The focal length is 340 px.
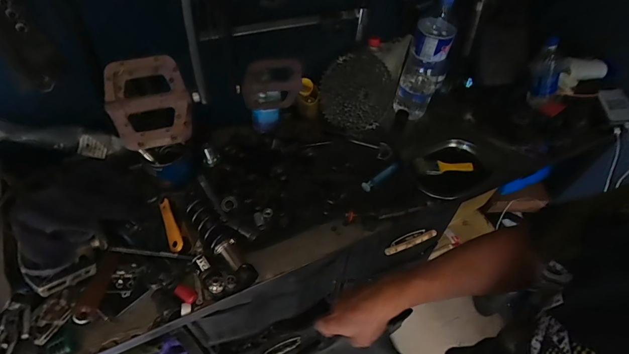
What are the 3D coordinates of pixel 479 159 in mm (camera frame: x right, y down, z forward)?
(402, -44, 843)

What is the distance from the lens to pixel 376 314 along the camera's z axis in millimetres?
481

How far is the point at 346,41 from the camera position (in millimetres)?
842

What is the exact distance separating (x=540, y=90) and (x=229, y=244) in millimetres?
843

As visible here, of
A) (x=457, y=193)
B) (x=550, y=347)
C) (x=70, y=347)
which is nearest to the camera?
(x=550, y=347)

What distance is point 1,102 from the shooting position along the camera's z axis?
58.1 centimetres

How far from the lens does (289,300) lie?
767mm

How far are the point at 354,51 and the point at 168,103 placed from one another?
1.782 ft

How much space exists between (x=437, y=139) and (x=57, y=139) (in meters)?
0.842

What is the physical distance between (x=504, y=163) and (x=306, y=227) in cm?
53.5

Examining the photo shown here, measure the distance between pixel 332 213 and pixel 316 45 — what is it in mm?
398

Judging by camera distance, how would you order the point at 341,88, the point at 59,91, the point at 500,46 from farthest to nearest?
1. the point at 500,46
2. the point at 341,88
3. the point at 59,91

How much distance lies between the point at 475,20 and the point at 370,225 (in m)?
0.607

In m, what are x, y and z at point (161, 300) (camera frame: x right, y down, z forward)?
(-0.253, 0.204, 0.569)

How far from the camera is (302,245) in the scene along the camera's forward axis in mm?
678

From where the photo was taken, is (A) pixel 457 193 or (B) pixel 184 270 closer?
(B) pixel 184 270

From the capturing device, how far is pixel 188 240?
657 mm

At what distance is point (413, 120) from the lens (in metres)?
0.942

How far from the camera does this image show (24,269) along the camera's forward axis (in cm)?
51.2

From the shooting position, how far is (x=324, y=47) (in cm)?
81.5

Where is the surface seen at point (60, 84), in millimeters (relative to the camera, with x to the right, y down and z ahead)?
(-447, -162, 605)

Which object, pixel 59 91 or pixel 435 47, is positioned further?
pixel 435 47

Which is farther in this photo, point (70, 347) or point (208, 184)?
point (208, 184)
